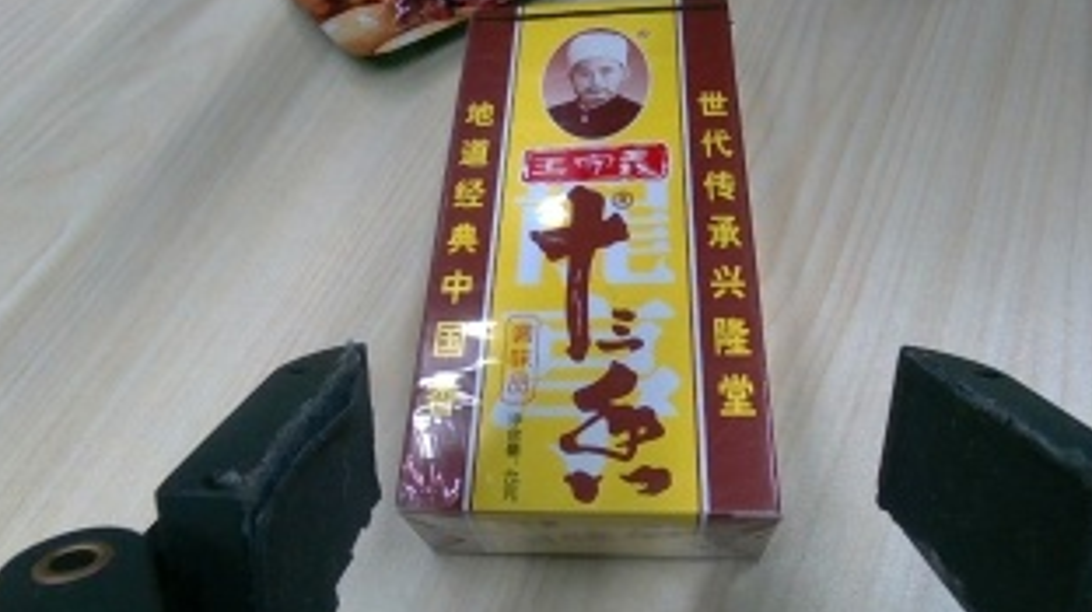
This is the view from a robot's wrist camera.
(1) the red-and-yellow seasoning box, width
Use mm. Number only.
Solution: 57
